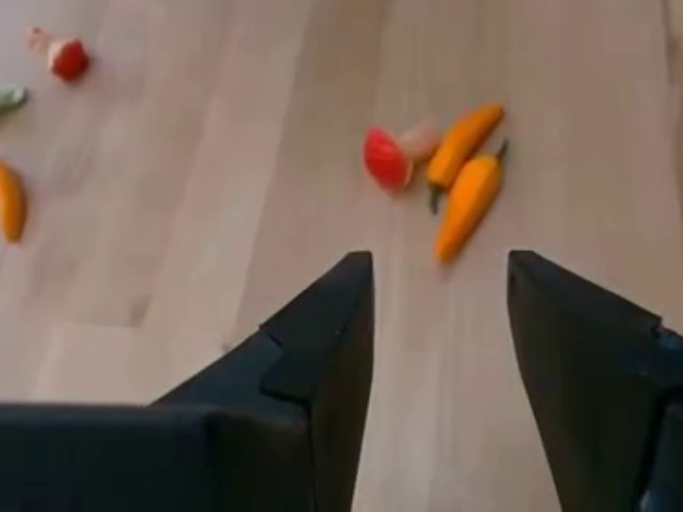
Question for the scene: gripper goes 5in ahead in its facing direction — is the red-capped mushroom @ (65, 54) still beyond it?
Yes.
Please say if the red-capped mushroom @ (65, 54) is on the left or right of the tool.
Left.
